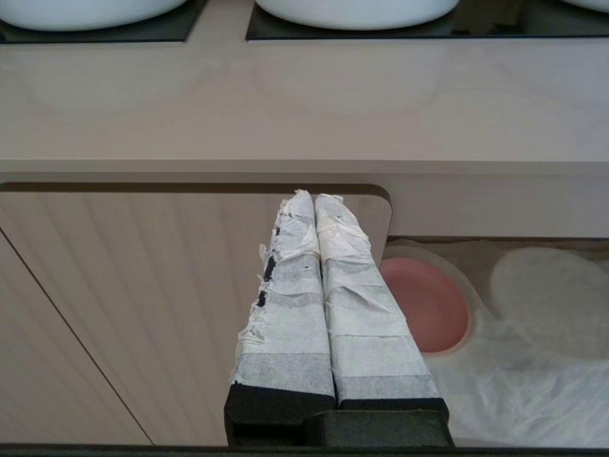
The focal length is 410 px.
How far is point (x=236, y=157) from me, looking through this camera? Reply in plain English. In camera coordinates, point (x=236, y=157) has a depth of 35cm.
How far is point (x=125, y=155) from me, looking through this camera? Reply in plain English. In camera coordinates, point (x=125, y=155) has a depth of 36cm.
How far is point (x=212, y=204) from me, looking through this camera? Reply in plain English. In camera coordinates, point (x=212, y=204) has a depth of 38cm.
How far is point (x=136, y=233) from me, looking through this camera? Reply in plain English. In camera coordinates, point (x=136, y=233) has a depth of 40cm.
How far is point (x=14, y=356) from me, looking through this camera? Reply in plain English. In camera coordinates, point (x=14, y=356) has a depth of 59cm.
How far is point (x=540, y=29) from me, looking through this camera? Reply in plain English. In camera coordinates, point (x=540, y=29) has a depth of 56cm.
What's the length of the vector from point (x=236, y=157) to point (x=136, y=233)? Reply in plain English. In the real scene, point (x=236, y=157) and point (x=136, y=233) are separated by 14cm, point to point.
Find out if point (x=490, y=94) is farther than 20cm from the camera yes
